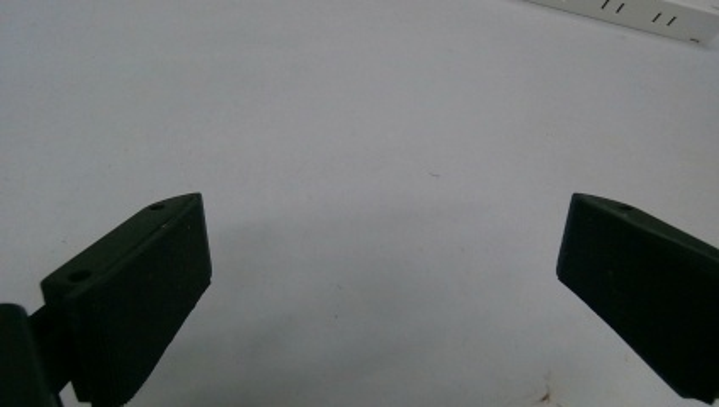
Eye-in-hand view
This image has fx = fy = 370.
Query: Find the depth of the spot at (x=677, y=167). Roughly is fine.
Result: 202 mm.
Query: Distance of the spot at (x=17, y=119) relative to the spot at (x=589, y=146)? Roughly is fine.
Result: 267 mm.
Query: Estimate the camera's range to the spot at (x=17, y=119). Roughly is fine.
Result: 147 mm.
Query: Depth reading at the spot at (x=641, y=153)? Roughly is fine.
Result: 203 mm.
